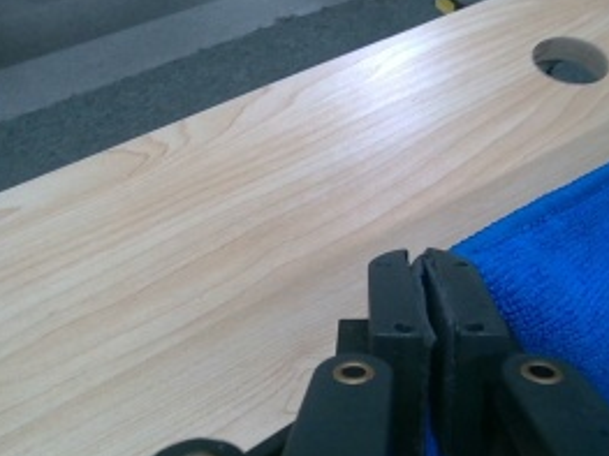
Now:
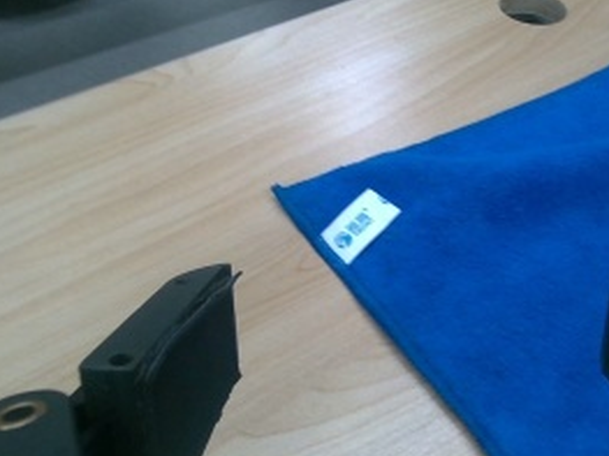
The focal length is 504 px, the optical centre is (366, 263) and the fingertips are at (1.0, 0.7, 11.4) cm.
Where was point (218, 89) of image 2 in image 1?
[215, 164]
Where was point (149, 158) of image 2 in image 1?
[136, 254]
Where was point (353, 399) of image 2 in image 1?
out of view
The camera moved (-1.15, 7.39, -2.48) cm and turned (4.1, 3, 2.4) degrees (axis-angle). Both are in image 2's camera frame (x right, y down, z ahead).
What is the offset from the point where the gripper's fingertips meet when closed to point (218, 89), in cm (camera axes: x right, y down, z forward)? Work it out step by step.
In image 1: (215, 164)
Lens distortion: small
Without the rotation = (215, 164) rotated by (-4.1, -3, -2.4) degrees = (184, 207)
Shift in y = 207 − 89 = 118 px
Pixels from centre = 207 − 263 = -56 px
Depth = (focal length × move down − pixels from centre × move ahead) / shift = (504 × 7.39 − (-56) × (-2.48)) / 118 = (3724.56 − 138.88) / 118 = 3585.68 / 118 = 30.4 cm
Right of the camera = (x − centre x) × depth / focal length = (218 − 366) × 30.4 / 504 = -8.9 cm
Down from the camera = (y − centre y) × depth / focal length = (89 − 263) × 30.4 / 504 = -10.5 cm
Offset = (right, down, depth) − fingertips = (-8.9, -10.5, 30.4) − (1.0, 0.7, 11.4) = (-9.9, -11.2, 19.0) cm
Between the fingers? no
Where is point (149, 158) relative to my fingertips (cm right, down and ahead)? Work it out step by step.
In image 1: (136, 254)
Lens distortion: small
Without the rotation = (136, 254) rotated by (-4.1, -3, -2.4) degrees = (103, 301)
Shift in y = 301 − 158 = 143 px
Pixels from centre = 301 − 263 = 38 px
Depth = (focal length × move down − pixels from centre × move ahead) / shift = (504 × 7.39 − 38 × (-2.48)) / 143 = (3724.56 − (-94.24)) / 143 = 3818.8 / 143 = 26.7 cm
Right of the camera = (x − centre x) × depth / focal length = (149 − 366) × 26.7 / 504 = -11.5 cm
Down from the camera = (y − centre y) × depth / focal length = (158 − 263) × 26.7 / 504 = -5.6 cm
Offset = (right, down, depth) − fingertips = (-11.5, -5.6, 26.7) − (1.0, 0.7, 11.4) = (-12.5, -6.3, 15.3) cm
Between the fingers? no
